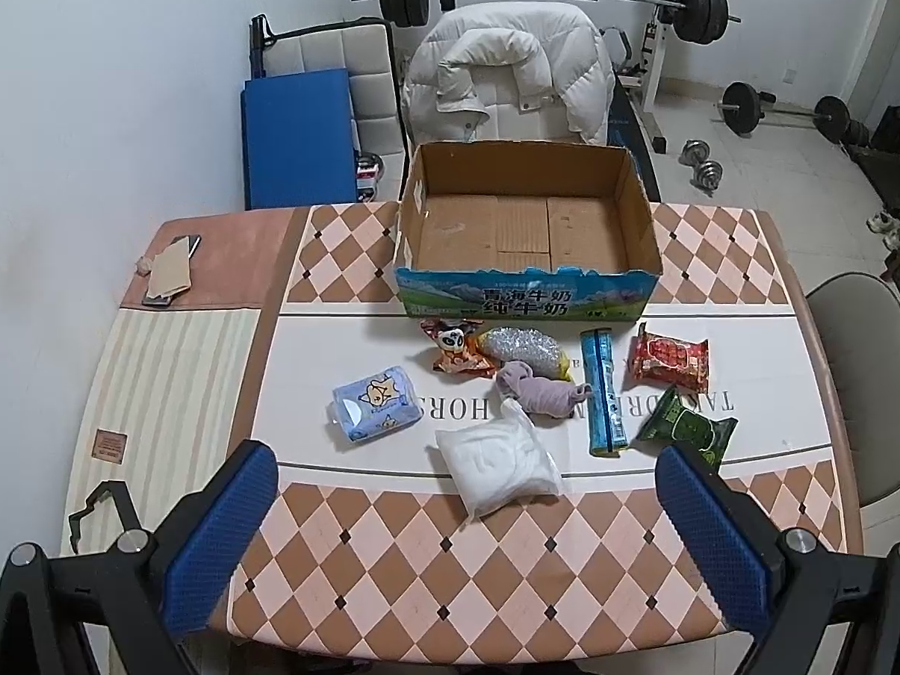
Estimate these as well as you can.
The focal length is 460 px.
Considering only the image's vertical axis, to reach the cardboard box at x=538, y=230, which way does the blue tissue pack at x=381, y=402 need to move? up
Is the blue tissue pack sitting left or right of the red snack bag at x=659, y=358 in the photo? left
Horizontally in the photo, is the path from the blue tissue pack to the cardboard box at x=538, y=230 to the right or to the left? right
